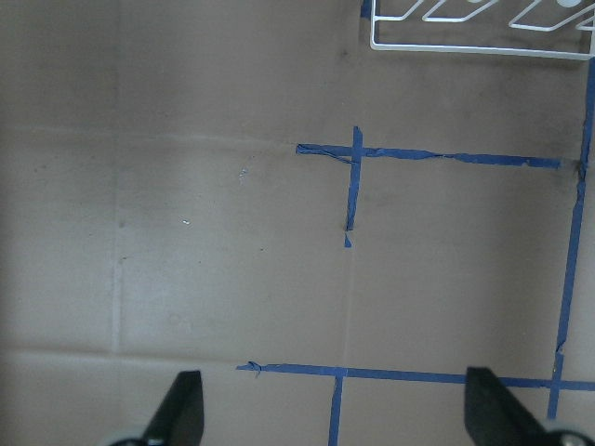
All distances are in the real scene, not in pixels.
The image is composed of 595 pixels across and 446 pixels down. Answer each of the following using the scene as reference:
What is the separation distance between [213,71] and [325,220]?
195 mm

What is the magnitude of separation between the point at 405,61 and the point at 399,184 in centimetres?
12.6

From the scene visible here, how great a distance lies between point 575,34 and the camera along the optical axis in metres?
0.438

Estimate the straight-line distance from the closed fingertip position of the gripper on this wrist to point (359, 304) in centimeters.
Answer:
31.6

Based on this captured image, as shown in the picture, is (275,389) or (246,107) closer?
(246,107)

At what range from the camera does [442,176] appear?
0.456m

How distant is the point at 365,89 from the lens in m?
0.448

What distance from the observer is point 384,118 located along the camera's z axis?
450mm

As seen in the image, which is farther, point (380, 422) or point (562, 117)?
point (380, 422)

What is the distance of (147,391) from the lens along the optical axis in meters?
0.483

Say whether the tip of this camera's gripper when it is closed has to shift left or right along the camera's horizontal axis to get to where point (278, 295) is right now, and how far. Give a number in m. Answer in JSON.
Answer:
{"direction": "left", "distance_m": 0.035}

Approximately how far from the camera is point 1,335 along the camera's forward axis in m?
0.477

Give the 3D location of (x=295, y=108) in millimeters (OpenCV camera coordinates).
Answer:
(-4, -120, 450)

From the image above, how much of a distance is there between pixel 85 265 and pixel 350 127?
32.1 cm

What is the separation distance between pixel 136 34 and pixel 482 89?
362 mm

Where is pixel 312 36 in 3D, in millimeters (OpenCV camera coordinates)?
(14, -191, 443)

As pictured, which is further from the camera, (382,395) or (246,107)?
(382,395)

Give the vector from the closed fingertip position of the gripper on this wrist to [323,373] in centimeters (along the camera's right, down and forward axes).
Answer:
(1.5, 11.0, 31.8)

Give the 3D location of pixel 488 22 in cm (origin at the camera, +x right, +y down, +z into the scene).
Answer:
(19.2, -20.4, 43.8)

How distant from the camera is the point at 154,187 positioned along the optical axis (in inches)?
18.09

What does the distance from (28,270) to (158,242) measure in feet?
0.483

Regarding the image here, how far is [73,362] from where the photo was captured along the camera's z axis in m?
0.480

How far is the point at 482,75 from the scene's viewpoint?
44.5 centimetres

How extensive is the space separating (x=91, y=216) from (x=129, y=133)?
0.324ft

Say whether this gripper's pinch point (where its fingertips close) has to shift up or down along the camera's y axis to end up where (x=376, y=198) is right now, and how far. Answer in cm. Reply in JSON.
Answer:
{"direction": "up", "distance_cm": 8.4}
